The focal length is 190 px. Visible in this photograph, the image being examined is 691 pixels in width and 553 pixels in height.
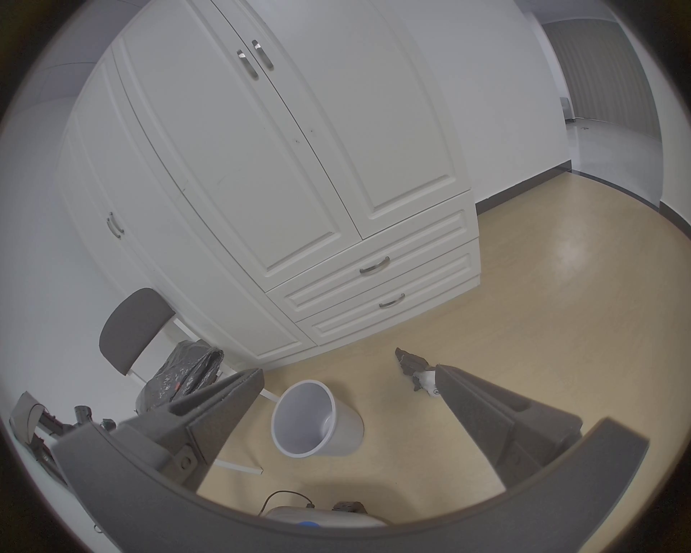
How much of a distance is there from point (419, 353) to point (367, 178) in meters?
0.636

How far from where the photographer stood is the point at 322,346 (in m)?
0.852

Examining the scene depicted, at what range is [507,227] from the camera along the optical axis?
87.3 centimetres

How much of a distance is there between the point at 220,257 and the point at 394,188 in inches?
23.41

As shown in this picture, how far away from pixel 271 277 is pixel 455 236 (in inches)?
25.56

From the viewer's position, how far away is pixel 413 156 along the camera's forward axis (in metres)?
0.442

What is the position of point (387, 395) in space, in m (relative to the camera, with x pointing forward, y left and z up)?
(0.600, -0.152, -0.427)

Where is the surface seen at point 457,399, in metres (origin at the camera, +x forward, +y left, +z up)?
(0.069, -0.052, -0.056)

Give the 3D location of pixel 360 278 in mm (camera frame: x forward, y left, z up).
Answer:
(649, -51, -3)

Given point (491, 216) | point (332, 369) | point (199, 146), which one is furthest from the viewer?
point (491, 216)

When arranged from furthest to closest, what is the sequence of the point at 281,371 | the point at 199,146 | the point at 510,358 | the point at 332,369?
the point at 281,371
the point at 332,369
the point at 510,358
the point at 199,146

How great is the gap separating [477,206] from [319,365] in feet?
4.556

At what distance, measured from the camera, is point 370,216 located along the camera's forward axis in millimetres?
535

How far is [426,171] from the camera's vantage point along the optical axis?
465mm

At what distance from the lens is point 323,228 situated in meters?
0.545

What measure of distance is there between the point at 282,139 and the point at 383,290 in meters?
0.579

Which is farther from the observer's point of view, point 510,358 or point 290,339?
point 290,339

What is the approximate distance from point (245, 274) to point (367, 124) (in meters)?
0.596

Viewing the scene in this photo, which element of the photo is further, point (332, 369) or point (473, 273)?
point (332, 369)

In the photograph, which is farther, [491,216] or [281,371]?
[491,216]

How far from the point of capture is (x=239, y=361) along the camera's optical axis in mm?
901

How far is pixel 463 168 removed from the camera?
45.6 cm

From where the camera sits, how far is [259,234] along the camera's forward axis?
1.755ft
